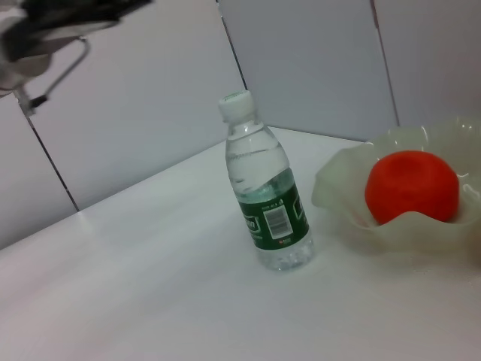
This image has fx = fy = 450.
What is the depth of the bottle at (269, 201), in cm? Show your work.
True span: about 18.0 cm
Opposite edges: (233, 93), (291, 267)
Apparent span = sqrt((291 - 233)^2 + (267 - 93)^2) = 183 px
Depth = focal length * true span / apparent span = 450 * 18.0 / 183 = 44.3 cm
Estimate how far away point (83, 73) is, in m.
0.80
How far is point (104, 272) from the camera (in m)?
0.58
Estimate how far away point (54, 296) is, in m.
0.56
